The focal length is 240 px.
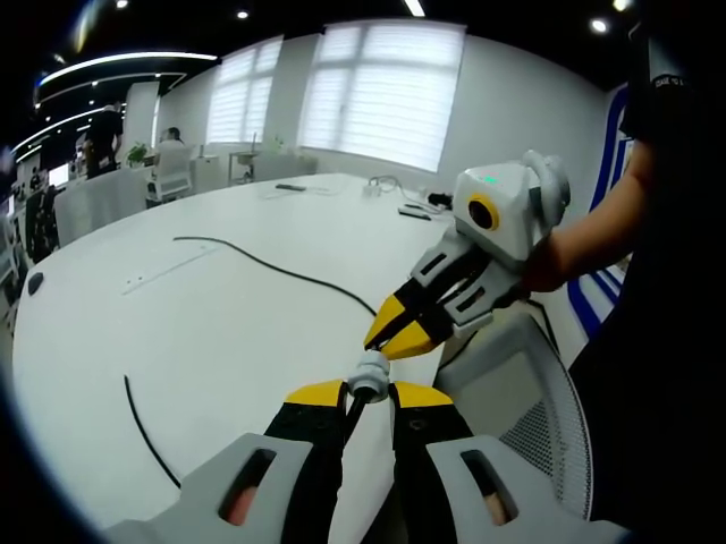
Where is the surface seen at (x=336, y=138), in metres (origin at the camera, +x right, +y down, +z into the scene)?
(-0.361, -1.636, 2.554)

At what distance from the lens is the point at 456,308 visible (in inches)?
6.91

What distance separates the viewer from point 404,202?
1426mm

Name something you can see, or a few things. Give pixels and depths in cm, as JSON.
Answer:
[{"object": "gland", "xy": [369, 373], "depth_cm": 11.7}]

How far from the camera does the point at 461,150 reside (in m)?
2.05

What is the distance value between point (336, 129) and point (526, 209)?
296.2cm

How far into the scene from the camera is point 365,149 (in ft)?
8.12

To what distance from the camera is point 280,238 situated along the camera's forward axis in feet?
2.15

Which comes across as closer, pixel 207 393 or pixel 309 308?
pixel 207 393

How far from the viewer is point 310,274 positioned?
20.68 inches

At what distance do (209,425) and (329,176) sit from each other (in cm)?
191.2

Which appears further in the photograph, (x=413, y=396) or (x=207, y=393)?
(x=207, y=393)

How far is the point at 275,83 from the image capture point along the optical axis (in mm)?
2507

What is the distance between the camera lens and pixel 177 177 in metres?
2.12

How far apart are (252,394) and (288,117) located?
11.352ft

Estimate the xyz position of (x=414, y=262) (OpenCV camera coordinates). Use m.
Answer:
(0.139, -0.035, 0.683)

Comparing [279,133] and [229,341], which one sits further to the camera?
[279,133]

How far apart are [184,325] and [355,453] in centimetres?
32.9
